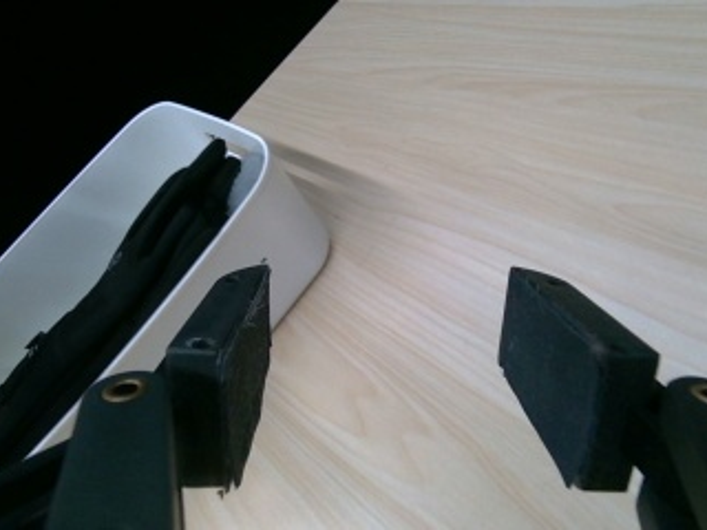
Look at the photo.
- Depth ordering question: the spot at pixel <546, 27> in front of the spot at pixel <299, 111> relative to the camera?
a: Yes
b: No
- a
- Find out if the spot at pixel <352, 186> is farther than 20 inches from the camera
a: Yes
b: No
- b
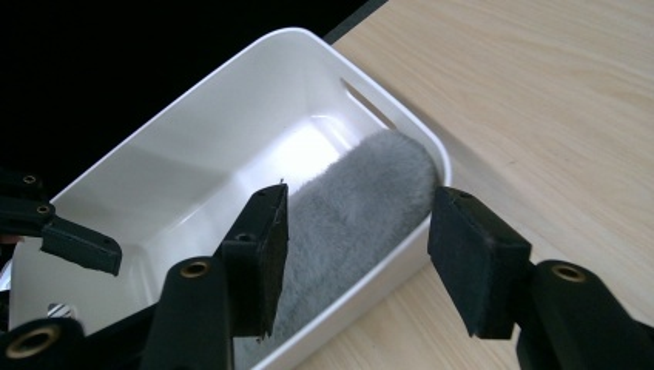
- Depth ordering question: the spot at pixel <383, 339> in front of the spot at pixel <22, 208> relative to the camera?
a: No
b: Yes
- a
- Find out if the spot at pixel <320, 137> is farther than 30 inches from the camera
a: Yes
b: No
- b
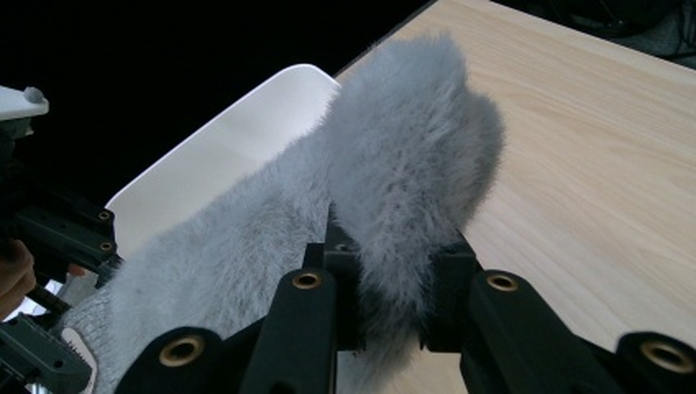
- Depth ordering question: the spot at pixel <437, 100> in front of the spot at pixel <447, 370> relative to the camera?
a: Yes
b: No
- a
- Find out if the spot at pixel <48, 219> is farther than 3 inches from the camera
a: Yes
b: No
- a
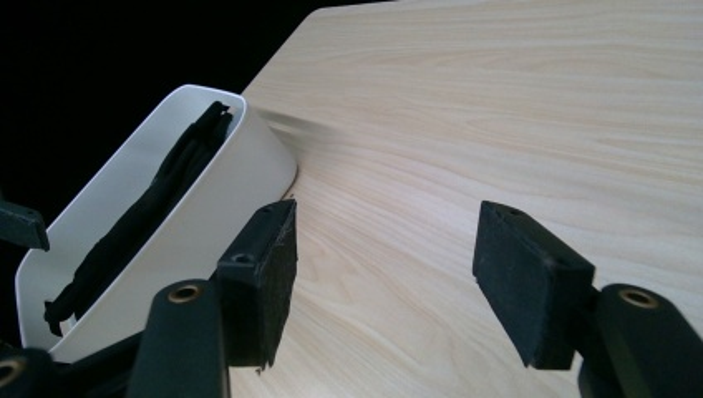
- Depth ordering question: the spot at pixel <654, 213> in front of the spot at pixel <466, 60> relative to the camera?
a: No
b: Yes
- b
- Find out if the spot at pixel <698, 198> is farther than 20 inches from the camera
a: No
b: Yes
- a
